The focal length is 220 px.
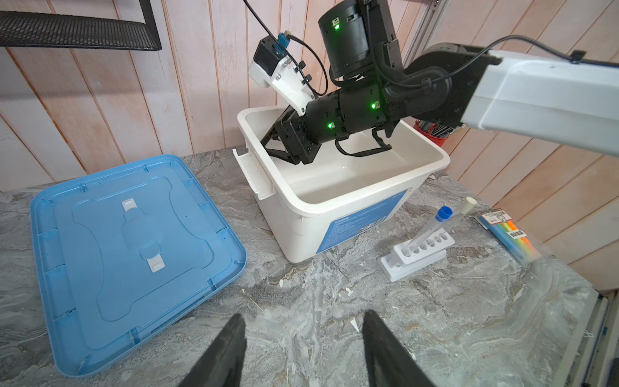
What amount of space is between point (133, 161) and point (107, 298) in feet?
0.932

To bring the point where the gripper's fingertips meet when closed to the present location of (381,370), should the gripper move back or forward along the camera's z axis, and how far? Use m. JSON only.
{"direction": "back", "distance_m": 0.021}

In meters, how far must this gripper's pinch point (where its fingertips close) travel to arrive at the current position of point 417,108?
0.216

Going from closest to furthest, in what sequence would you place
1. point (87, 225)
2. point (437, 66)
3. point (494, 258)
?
point (437, 66) → point (87, 225) → point (494, 258)

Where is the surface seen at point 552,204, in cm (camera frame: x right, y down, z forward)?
(64.4, 1.2, 55.8)

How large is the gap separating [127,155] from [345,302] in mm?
517

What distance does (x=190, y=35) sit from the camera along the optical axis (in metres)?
0.398

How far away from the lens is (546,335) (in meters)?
0.389

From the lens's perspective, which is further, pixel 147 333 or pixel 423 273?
pixel 423 273

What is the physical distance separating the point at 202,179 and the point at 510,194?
833 millimetres

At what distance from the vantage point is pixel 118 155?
1.473ft

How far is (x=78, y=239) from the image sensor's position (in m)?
0.348

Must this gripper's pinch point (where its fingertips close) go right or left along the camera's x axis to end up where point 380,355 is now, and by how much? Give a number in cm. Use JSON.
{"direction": "right", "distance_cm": 2.7}

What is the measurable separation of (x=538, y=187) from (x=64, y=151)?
3.530ft

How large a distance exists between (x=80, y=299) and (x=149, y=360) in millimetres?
130

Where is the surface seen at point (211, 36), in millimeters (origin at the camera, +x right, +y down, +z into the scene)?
(-176, -293, 415)

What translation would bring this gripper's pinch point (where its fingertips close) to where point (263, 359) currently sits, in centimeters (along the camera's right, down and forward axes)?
(-5.2, 15.2, 20.1)

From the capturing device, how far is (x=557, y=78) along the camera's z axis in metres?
0.175

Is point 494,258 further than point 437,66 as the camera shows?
Yes

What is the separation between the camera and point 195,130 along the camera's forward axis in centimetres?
50.4

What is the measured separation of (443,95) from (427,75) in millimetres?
23

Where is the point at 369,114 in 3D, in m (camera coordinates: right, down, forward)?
(0.078, -0.093, 0.255)

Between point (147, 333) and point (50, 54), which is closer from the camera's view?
point (147, 333)

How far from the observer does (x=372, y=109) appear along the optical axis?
251 millimetres

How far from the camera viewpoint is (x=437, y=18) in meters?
0.635

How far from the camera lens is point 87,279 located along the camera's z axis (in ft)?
1.029

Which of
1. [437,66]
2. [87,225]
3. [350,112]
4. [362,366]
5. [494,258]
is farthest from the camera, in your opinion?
[494,258]
